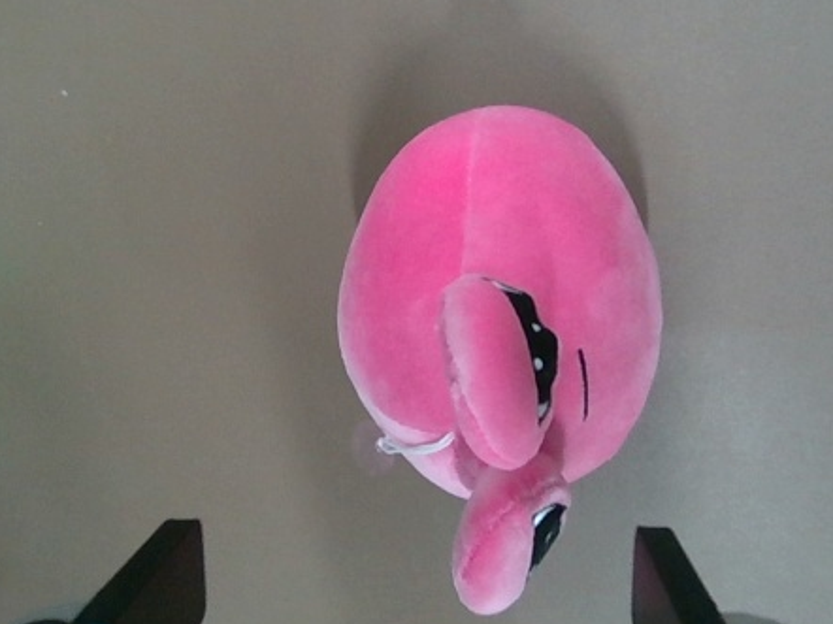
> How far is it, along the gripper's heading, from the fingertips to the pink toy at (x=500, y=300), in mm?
80 millimeters
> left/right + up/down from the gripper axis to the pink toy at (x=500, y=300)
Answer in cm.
Right: 2.2 centimeters / up: 5.3 centimeters
